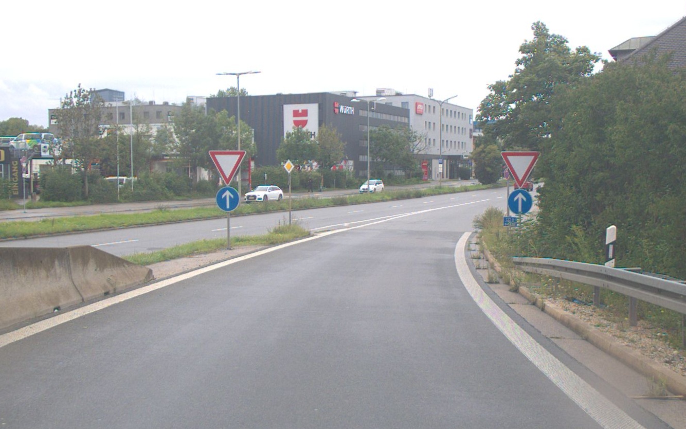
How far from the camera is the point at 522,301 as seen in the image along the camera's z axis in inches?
549

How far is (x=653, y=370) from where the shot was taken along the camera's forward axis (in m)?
7.25

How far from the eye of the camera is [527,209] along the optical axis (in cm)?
2499

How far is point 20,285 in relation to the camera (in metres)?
10.6

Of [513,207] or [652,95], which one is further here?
[513,207]

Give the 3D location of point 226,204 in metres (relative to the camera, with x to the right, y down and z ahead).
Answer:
(-3.68, -0.29, 26.07)

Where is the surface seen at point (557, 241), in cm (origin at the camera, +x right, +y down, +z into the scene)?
(579, 70, 2245)

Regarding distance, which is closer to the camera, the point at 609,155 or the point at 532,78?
the point at 609,155

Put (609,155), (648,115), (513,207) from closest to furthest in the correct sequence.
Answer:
1. (648,115)
2. (609,155)
3. (513,207)

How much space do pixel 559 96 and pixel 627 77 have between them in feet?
14.0

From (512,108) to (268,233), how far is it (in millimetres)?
9492

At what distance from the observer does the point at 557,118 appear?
22366 mm

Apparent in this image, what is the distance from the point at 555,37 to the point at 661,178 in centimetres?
935

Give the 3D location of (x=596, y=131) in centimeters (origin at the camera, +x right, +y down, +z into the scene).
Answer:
(563, -176, 1849)

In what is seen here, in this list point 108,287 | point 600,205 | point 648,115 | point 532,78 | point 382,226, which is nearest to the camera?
point 108,287

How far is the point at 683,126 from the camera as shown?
14432 mm

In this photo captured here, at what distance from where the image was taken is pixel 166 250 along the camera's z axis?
25519 millimetres

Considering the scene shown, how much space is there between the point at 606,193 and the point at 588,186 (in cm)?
64

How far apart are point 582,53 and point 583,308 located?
1335cm

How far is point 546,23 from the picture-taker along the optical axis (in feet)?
83.2

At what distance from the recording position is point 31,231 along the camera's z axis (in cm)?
3286

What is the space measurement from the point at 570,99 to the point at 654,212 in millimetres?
6153

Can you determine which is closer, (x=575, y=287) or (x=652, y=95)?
(x=575, y=287)
